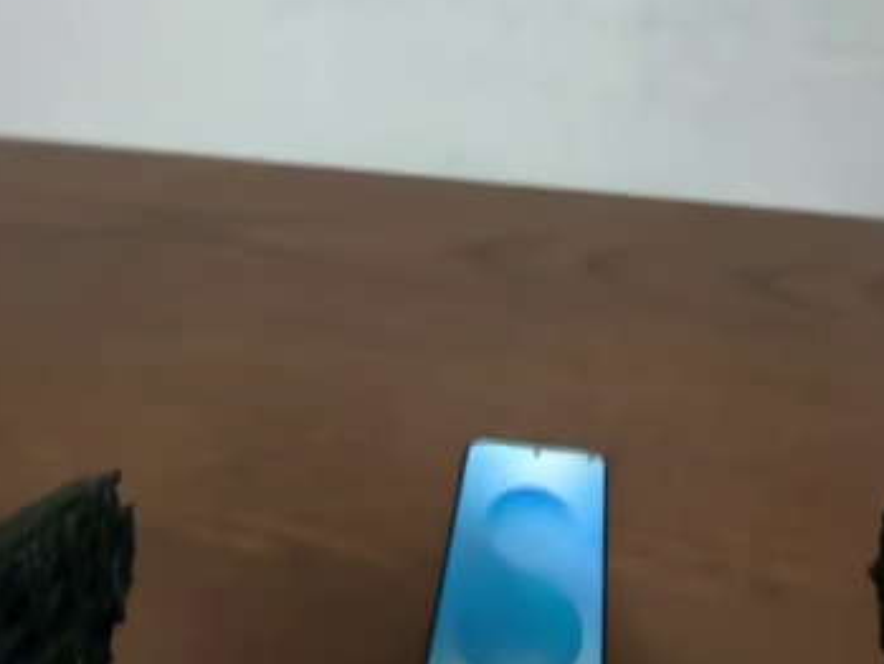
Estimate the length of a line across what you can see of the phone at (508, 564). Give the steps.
Real size ≈ 7.3 cm
Endpoints: (447, 563), (606, 567)
Size in the image = √((606 − 447)² + (567 − 563)²) = 159 px
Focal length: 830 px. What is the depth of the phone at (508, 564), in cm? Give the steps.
Depth = focal length × real size / size in the image = 830 × 7.3 / 159 = 38.1 cm
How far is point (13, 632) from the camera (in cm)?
7.5
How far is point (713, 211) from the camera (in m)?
0.66
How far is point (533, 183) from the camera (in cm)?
67.6
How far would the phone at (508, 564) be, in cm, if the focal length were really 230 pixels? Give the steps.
Depth = focal length × real size / size in the image = 230 × 7.3 / 159 = 10.6 cm
